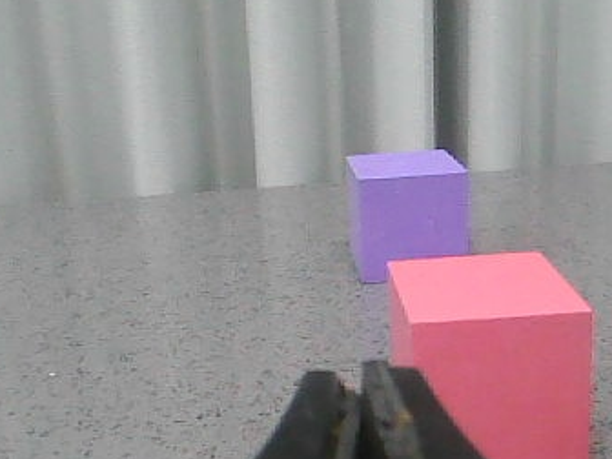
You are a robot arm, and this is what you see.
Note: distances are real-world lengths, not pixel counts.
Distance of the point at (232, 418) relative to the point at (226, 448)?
About 23 mm

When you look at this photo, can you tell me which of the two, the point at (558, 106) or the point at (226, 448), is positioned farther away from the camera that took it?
The point at (558, 106)

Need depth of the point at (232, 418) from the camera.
About 357 mm

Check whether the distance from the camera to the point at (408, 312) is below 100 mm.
No

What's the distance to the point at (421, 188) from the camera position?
About 478 mm

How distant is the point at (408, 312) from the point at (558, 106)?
About 518 mm

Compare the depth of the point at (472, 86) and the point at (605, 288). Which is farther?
The point at (472, 86)

